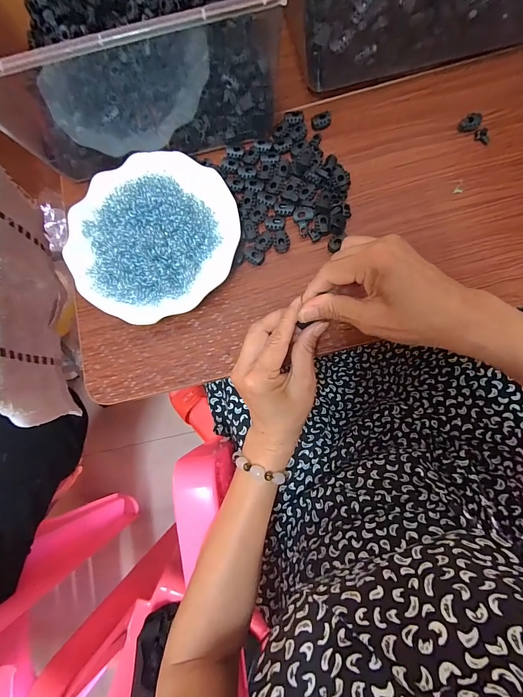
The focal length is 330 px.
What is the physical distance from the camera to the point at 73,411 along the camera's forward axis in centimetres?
48.5

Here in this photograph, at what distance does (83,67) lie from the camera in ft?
1.20

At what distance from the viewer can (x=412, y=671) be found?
180mm

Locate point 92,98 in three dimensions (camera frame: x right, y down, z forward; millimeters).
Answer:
(-194, -287, 374)

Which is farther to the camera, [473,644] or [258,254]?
[258,254]

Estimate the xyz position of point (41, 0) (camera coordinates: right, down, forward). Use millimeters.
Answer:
(-257, -408, 382)

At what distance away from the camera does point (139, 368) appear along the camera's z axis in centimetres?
34.7

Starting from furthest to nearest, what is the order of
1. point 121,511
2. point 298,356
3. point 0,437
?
1. point 121,511
2. point 0,437
3. point 298,356

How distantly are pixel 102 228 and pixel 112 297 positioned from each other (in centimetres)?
7.4

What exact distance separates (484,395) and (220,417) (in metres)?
0.35

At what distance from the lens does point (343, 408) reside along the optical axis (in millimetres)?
502

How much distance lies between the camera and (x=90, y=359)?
1.160 feet

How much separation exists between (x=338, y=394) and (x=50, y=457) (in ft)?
1.54

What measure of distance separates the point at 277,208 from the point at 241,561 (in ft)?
1.15

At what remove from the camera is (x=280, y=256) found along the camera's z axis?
1.169 feet

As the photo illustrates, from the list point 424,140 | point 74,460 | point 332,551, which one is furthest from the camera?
point 74,460

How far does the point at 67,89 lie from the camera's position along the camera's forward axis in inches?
14.45

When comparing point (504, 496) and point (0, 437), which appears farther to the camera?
point (0, 437)

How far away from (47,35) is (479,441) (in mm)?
706

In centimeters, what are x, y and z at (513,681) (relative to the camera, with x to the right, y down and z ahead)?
(12.2, 16.2, 15.8)

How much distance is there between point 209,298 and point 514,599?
32.5 cm

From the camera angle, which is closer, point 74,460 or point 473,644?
point 473,644

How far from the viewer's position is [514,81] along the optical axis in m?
0.35
